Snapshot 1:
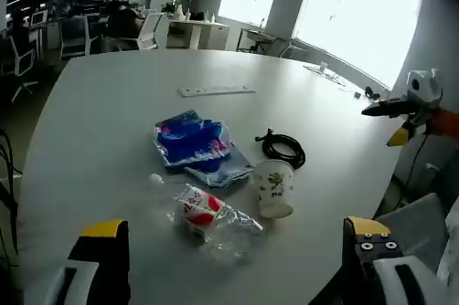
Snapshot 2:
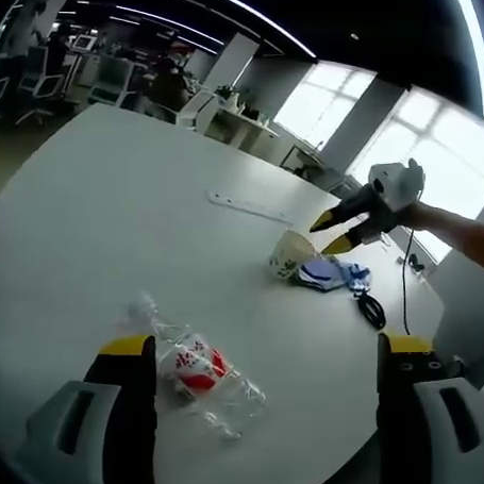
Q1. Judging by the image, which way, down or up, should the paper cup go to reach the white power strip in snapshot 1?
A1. up

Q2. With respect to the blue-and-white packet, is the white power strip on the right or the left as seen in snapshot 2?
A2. left

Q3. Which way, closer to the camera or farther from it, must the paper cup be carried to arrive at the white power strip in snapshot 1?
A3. farther

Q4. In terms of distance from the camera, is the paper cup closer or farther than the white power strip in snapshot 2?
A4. closer

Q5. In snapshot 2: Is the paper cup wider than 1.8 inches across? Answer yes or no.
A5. yes

